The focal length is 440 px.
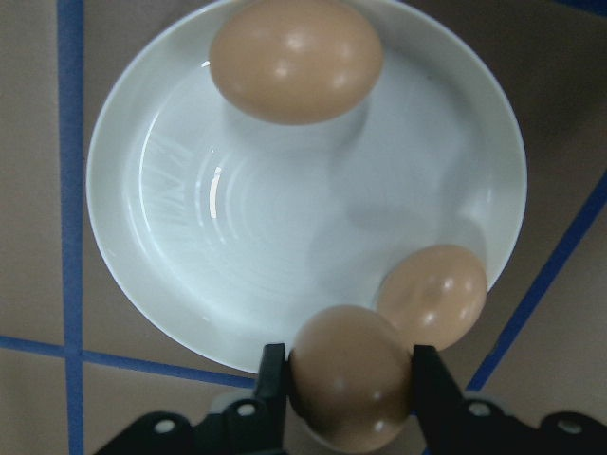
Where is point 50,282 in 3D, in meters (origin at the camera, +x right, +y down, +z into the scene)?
(-0.134, 0.029, 0.229)

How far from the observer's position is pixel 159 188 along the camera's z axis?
196 millimetres

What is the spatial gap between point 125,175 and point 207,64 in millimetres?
61

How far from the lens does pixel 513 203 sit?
18.6 centimetres

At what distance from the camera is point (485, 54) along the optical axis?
0.174 metres

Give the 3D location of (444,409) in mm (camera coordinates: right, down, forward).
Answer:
(35, 46, 112)

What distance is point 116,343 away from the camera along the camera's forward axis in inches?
9.86

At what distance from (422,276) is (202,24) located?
133mm

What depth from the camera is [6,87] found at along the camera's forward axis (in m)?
0.179

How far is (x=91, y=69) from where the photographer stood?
0.577 feet

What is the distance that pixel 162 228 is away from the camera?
206 millimetres

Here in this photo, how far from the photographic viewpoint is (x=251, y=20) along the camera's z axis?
0.139 metres

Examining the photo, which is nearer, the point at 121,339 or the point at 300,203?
the point at 300,203

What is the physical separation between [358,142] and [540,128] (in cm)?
7.9

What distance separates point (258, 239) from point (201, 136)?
0.181ft

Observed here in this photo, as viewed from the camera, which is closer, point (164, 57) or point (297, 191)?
point (164, 57)

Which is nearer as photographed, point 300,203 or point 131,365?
point 300,203

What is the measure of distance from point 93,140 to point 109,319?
111 mm

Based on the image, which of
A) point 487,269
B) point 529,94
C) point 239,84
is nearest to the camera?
point 239,84

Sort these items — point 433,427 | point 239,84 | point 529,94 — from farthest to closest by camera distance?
point 529,94 > point 239,84 > point 433,427

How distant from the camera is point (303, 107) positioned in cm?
14.8

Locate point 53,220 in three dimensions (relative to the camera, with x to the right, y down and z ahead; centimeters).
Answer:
(-12.2, -0.4, 21.0)

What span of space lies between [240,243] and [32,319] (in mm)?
130
